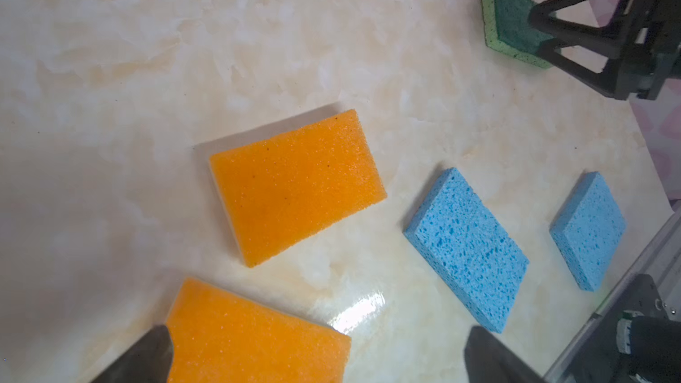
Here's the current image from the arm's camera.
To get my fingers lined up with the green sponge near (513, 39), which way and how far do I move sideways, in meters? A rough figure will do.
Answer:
0.23 meters right to line up with the green sponge near (513, 39).
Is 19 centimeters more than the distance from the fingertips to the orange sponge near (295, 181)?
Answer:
Yes
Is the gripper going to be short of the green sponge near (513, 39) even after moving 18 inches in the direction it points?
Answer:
No
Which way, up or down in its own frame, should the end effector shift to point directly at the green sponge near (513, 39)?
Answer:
For pointing at the green sponge near (513, 39), the required vertical shift in the gripper frame is up.
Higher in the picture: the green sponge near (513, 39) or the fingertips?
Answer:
The green sponge near (513, 39) is higher in the picture.
